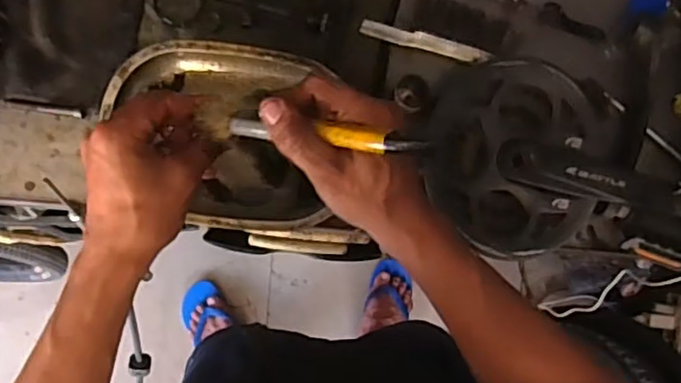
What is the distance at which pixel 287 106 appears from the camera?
0.402 m

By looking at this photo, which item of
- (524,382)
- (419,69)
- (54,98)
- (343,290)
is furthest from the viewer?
(343,290)

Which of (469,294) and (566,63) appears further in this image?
(566,63)

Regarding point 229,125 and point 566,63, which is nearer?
point 229,125

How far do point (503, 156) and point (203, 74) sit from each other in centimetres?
27.9

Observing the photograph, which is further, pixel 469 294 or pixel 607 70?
pixel 607 70

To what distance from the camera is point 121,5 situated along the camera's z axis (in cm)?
57.0

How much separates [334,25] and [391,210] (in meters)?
0.236

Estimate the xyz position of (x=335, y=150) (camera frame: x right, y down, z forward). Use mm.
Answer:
(-3, -26, 408)

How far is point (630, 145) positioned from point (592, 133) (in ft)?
0.142

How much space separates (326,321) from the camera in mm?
1416

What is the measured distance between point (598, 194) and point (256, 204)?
0.317 meters

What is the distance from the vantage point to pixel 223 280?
1.394 meters

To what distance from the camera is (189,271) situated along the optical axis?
1.413m

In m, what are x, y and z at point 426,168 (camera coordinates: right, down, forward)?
(0.075, -0.019, 0.538)

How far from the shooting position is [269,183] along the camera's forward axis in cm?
58.0

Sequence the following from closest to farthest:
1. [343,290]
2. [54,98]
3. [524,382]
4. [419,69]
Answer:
1. [524,382]
2. [54,98]
3. [419,69]
4. [343,290]

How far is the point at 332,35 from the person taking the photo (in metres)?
0.579

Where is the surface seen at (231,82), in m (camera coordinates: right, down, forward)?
(-0.098, -0.096, 0.565)

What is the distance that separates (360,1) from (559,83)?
0.198 metres

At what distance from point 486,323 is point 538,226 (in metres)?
0.181

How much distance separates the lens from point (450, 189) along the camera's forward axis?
22.23 inches

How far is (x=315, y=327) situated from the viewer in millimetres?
1417
